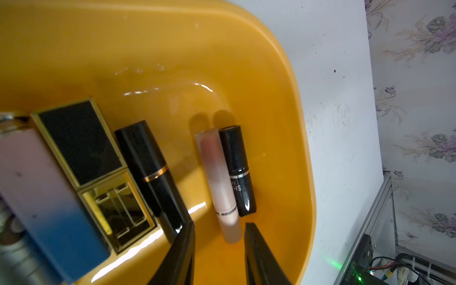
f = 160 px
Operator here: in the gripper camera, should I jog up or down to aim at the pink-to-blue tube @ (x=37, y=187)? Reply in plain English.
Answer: That's a move up.
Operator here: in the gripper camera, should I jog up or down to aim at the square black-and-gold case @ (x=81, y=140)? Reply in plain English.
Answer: That's a move up.
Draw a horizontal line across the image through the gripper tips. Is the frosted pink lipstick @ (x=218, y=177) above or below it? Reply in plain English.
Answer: The frosted pink lipstick @ (x=218, y=177) appears above the gripper tips in the image.
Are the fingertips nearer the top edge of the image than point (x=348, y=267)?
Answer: Yes.
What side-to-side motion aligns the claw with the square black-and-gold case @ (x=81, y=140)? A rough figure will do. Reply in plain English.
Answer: 7 cm to the left.
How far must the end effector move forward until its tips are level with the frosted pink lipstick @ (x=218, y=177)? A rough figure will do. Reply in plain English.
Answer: About 4 cm, forward only.
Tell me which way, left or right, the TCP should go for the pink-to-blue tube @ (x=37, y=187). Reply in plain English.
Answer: From what I can see, left.
